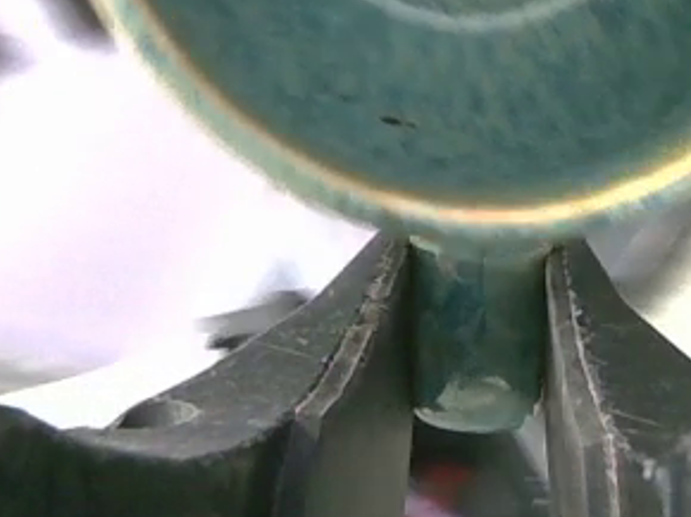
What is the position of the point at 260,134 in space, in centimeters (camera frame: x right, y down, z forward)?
(-1.0, -1.6, 12.1)

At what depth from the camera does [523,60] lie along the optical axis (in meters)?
0.135

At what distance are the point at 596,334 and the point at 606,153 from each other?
37mm

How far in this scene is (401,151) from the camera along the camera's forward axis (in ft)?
0.418

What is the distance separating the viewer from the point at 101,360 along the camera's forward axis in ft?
2.849

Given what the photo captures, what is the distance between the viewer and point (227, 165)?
0.784 metres

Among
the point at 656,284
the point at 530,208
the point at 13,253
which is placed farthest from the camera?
the point at 13,253

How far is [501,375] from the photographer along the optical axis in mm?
133

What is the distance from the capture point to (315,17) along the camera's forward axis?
136mm

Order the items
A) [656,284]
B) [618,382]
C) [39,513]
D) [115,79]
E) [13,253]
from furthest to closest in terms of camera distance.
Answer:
1. [13,253]
2. [115,79]
3. [656,284]
4. [618,382]
5. [39,513]

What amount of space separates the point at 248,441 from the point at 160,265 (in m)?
0.775

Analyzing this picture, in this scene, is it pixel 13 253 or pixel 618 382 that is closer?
pixel 618 382

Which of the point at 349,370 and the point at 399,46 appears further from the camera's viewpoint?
the point at 399,46

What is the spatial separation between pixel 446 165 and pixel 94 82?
0.620 metres

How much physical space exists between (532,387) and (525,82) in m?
0.044

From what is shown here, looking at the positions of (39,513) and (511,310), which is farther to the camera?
(511,310)

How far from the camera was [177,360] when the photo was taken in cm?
50.8

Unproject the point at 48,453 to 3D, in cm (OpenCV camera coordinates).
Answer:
(-1.3, 0.8, 4.5)

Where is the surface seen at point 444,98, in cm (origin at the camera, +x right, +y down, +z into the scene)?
(1.4, -2.3, 13.3)

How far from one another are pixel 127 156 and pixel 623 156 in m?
0.663

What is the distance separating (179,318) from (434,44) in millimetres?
749

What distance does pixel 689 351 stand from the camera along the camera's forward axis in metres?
0.443

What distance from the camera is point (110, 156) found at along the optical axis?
0.746 meters
